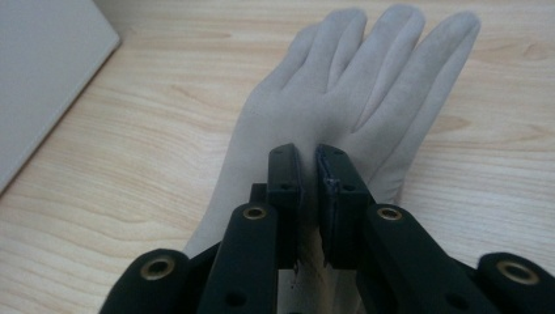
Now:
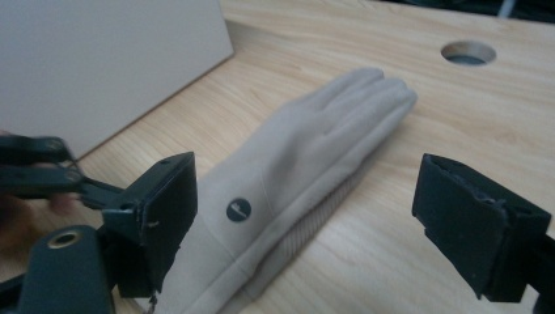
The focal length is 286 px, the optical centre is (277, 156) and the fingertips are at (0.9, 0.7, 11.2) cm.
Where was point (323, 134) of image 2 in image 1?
[350, 132]
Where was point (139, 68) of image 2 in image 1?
out of view
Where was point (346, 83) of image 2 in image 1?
[334, 34]
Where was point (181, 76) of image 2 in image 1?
[50, 99]
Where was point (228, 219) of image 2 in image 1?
out of view
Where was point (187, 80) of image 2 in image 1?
[65, 101]
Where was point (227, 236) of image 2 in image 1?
out of view
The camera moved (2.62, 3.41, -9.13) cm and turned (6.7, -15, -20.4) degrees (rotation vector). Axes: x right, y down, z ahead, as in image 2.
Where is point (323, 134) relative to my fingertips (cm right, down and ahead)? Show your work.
Same point in image 1: (350, 132)
Lens distortion: small
With the camera's turn undone = (350, 132) rotated by (-6.7, 15, 20.4) degrees = (435, 209)
Disparity in x = 435 - 323 = 112 px
Pixels from centre = 435 - 277 = 158 px
Depth = (focal length * move right - pixels from centre * move ahead) / disparity = (286 * 2.62 - 158 * (-9.13)) / 112 = (749.32 - (-1442.54)) / 112 = 2191.86 / 112 = 19.6 cm
Right of the camera = (x - centre x) * depth / focal length = (323 - 277) * 19.6 / 286 = 3.2 cm
Down from the camera = (y - centre y) * depth / focal length = (134 - 156) * 19.6 / 286 = -1.5 cm
From the fingertips = (right, down, depth) - fingertips = (3.2, -1.5, 19.6) - (0.9, 0.7, 11.2) = (2.3, -2.2, 8.4) cm
Would the fingertips close on that exact spot? no
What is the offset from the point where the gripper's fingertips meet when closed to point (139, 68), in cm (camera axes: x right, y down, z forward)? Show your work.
Same point in image 1: out of view, so can't triangulate
Depth: about 28.6 cm
Right of the camera = (x - centre x) * depth / focal length = (139 - 277) * 28.6 / 286 = -13.8 cm
Down from the camera = (y - centre y) * depth / focal length = (68 - 156) * 28.6 / 286 = -8.8 cm
From the fingertips = (right, down, depth) - fingertips = (-13.8, -8.8, 28.6) - (0.9, 0.7, 11.2) = (-14.7, -9.5, 17.4) cm
Would the fingertips close on that exact spot? no
